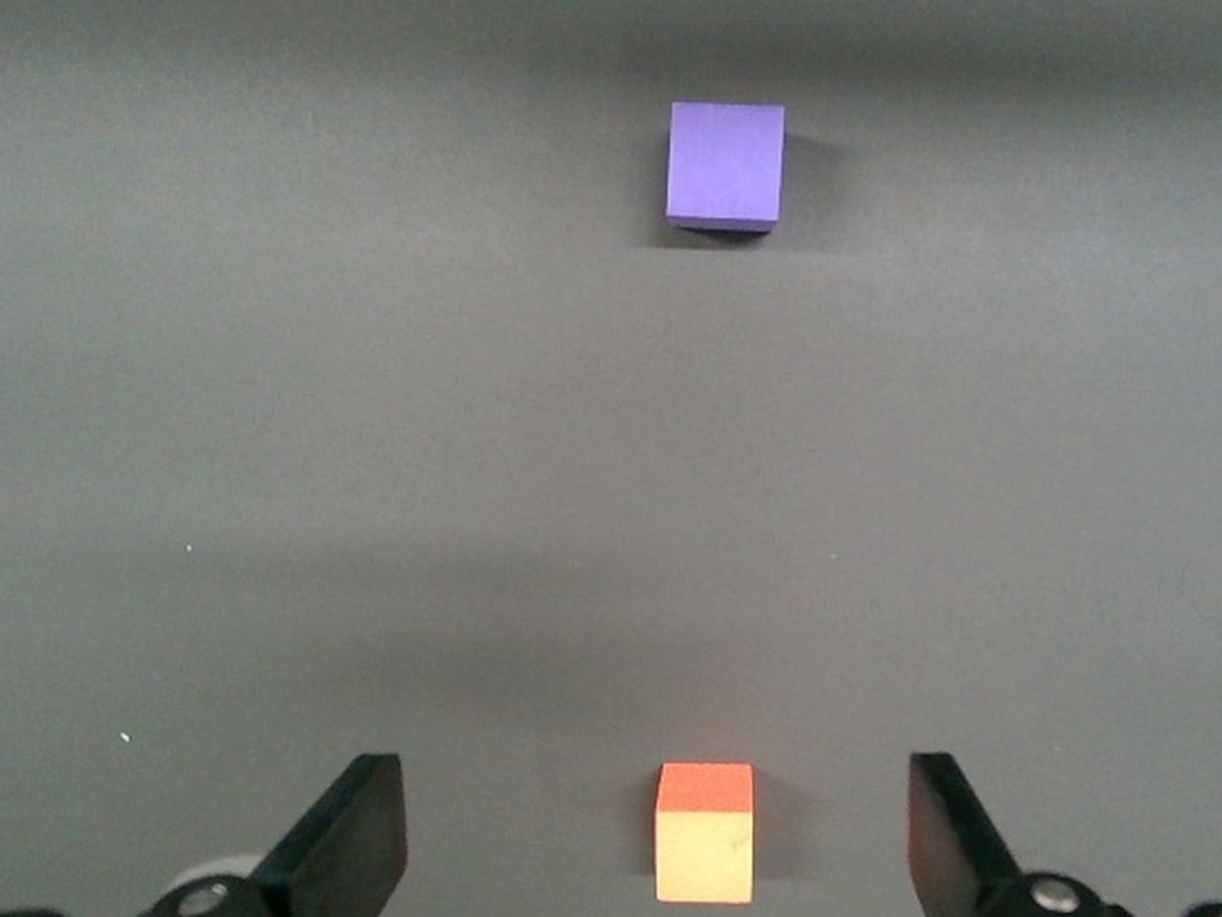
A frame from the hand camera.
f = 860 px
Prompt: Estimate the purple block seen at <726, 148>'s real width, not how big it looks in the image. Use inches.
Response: 2.4 inches

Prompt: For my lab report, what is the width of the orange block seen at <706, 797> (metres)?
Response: 0.060 metres

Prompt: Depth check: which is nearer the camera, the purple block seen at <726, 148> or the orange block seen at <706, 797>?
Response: the purple block

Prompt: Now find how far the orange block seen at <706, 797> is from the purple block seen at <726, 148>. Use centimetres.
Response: 39.6 centimetres

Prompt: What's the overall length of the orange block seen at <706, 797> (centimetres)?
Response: 8.5 centimetres

